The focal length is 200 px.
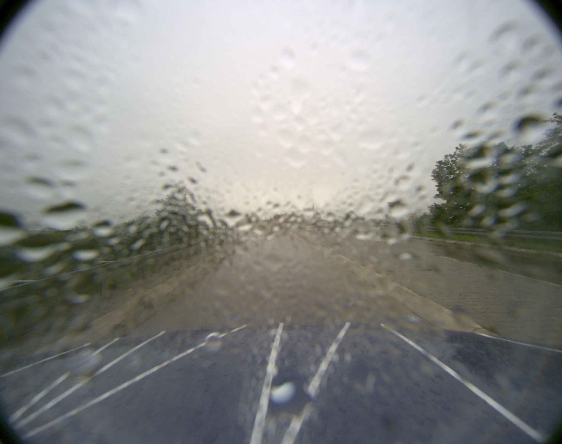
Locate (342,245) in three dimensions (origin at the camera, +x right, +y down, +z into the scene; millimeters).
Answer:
(3308, 1165, 10892)

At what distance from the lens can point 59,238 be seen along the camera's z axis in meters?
31.2

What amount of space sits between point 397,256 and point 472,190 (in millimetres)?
20331

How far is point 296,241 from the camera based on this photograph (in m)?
15.1

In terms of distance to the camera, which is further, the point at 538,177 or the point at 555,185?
the point at 538,177

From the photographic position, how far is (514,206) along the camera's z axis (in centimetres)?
1269

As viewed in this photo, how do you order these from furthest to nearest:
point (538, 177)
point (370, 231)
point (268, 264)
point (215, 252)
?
point (370, 231), point (538, 177), point (215, 252), point (268, 264)

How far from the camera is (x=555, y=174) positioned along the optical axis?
485 inches

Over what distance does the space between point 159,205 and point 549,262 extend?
87.7 ft

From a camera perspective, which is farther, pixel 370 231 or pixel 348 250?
pixel 370 231

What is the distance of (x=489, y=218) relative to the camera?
1460 centimetres

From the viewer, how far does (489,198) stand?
54.9 ft

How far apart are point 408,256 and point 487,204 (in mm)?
15318

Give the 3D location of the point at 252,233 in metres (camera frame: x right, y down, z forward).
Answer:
(-3.95, 1.26, 26.36)

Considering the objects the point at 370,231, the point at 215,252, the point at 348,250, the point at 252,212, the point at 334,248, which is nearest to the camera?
the point at 348,250

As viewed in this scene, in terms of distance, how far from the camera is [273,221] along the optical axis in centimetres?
4002

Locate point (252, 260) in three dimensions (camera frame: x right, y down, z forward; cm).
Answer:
(-128, 159, 853)

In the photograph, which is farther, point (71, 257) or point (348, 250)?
point (71, 257)

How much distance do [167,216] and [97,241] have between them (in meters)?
17.2

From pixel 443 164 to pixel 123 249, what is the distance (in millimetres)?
40213

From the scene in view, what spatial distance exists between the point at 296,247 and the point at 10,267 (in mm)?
42932

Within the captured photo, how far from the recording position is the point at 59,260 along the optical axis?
2857 centimetres

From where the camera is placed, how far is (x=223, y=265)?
7901mm
